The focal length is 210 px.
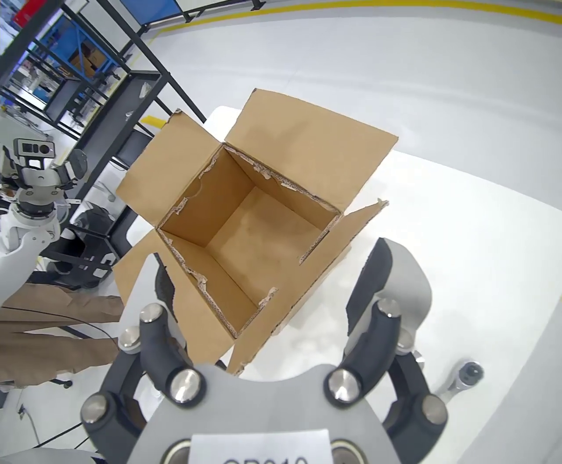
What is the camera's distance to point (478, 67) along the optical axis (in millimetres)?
1105

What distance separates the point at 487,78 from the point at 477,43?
33.4 centimetres

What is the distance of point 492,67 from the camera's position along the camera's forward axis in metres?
1.072

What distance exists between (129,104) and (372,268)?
1.036m

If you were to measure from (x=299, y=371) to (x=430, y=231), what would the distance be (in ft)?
1.165

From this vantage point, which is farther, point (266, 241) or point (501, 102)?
point (501, 102)

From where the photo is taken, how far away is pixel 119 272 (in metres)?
0.412

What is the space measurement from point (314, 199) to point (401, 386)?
0.265 m

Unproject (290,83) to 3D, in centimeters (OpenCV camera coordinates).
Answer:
(8.9, -115.9, 161.0)

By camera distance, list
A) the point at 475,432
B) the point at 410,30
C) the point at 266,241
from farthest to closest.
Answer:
the point at 410,30 > the point at 266,241 > the point at 475,432

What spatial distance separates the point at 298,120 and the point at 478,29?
188.6cm

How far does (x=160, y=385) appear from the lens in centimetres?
6.1

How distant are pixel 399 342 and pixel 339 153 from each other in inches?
11.18

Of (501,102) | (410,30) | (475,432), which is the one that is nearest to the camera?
(475,432)

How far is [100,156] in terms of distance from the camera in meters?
0.696

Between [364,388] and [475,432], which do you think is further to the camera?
[475,432]

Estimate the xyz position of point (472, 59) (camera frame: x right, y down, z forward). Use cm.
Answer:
(117.3, -104.9, 113.5)

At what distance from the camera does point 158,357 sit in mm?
66

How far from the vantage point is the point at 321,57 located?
1.595 m

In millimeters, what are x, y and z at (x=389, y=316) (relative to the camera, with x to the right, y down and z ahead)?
(38, 29, 73)

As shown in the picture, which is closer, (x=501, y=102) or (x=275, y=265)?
(x=275, y=265)

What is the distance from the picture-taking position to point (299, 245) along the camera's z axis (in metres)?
0.460

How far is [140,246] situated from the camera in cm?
42.3
